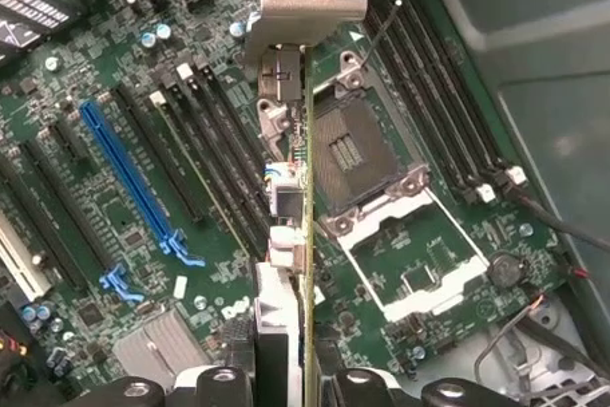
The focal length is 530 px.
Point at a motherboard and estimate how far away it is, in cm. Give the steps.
Location: (105, 172)
Endpoints: (26, 325), (462, 44)
Apparent size = √((462 − 26)² + (325 − 44)²) = 519 px
Actual size ≈ 30.7 cm
Depth = focal length × actual size ÷ apparent size = 530 × 30.7 ÷ 519 = 31.4 cm
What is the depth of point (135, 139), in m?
0.306
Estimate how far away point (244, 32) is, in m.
0.299
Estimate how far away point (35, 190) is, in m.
0.308
